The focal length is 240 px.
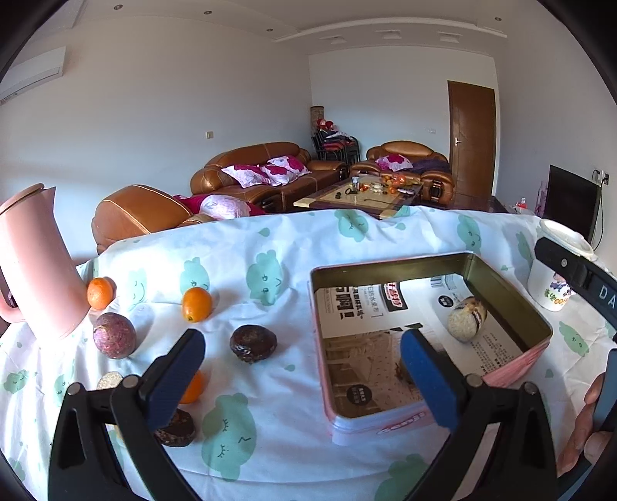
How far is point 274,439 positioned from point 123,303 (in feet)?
0.914

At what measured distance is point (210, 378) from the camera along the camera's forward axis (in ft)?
0.563

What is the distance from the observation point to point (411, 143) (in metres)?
3.224

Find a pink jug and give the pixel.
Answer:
(37, 266)

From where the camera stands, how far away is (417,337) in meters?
0.091

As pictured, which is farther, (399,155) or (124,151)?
(399,155)

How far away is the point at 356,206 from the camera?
152.4 centimetres

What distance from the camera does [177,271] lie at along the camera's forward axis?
0.274 m

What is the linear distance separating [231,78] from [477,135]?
3997mm

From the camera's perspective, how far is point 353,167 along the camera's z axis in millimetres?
3297

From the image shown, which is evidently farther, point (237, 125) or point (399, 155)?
point (399, 155)

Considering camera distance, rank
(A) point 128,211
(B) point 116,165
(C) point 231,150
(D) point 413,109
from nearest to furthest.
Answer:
1. (A) point 128,211
2. (B) point 116,165
3. (C) point 231,150
4. (D) point 413,109

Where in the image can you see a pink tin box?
[536,357]

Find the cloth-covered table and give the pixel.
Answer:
[270, 424]

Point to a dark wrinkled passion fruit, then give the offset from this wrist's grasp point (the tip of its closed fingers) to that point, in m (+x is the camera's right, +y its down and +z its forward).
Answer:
(253, 343), offset (-0.039, 0.030, 0.049)

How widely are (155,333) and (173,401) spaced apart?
0.189m

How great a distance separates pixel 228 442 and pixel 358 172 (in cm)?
361.4

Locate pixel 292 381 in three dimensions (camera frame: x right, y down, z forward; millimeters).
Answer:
(-7, 93, 169)

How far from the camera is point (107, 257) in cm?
27.7

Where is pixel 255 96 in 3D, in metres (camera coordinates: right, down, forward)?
(-0.668, -2.419, 2.738)

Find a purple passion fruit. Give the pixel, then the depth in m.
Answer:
(114,335), 0.165 m

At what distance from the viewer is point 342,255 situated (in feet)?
0.892
